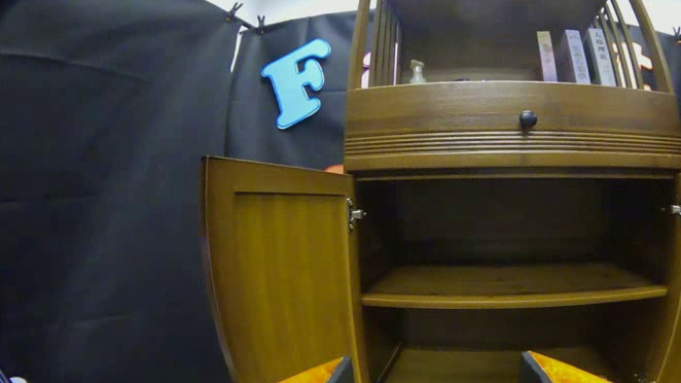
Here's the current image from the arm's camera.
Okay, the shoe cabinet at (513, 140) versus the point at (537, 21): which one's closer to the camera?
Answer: the shoe cabinet at (513, 140)
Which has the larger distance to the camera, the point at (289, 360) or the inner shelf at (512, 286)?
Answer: the inner shelf at (512, 286)
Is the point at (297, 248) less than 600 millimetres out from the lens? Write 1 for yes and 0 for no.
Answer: 1
